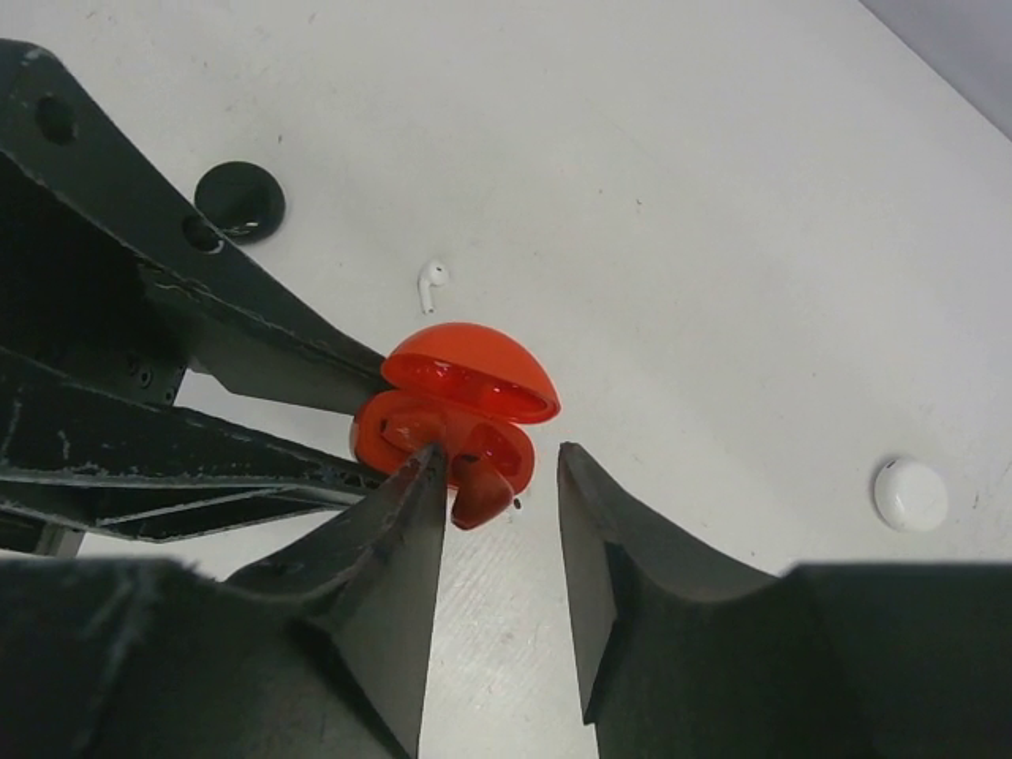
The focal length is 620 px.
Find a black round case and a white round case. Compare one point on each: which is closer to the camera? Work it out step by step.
Black round case: pixel (241, 200), depth ≈ 34.8 cm
White round case: pixel (911, 494), depth ≈ 40.3 cm
Comparison: 34.8 < 40.3
Closer to the camera: black round case
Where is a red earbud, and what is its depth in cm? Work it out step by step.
Location: (484, 492)
Edges: (456, 493), (513, 491)
Apparent size = sqrt((513 - 456)^2 + (493 - 491)^2) = 57 px
Actual size ≈ 1.5 cm
Depth = focal length * actual size / apparent size = 620 * 1.5 / 57 = 16.3 cm
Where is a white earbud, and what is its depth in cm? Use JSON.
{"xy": [430, 282], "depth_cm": 37.7}
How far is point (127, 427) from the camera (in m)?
0.12
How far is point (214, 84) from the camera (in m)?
0.38
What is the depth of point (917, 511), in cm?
40.1
